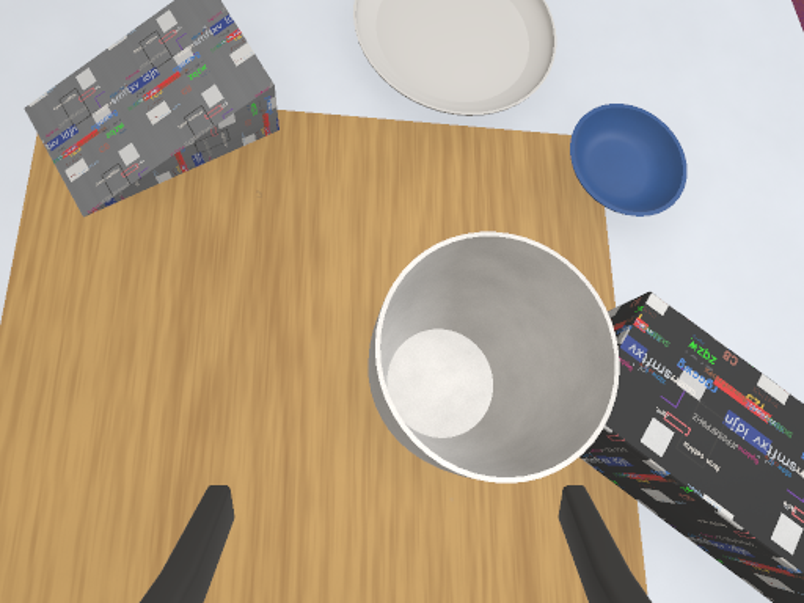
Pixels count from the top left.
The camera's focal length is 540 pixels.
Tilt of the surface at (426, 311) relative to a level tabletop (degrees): 74
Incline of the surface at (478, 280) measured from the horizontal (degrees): 83
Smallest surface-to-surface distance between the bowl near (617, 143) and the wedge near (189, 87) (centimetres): 18.6
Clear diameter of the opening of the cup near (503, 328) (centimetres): 9.4
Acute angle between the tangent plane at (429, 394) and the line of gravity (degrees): 90
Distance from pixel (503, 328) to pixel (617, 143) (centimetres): 17.5
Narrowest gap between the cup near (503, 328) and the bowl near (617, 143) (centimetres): 11.3
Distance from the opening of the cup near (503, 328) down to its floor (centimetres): 10.5
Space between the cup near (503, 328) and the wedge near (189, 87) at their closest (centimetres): 14.1
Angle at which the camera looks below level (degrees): 72
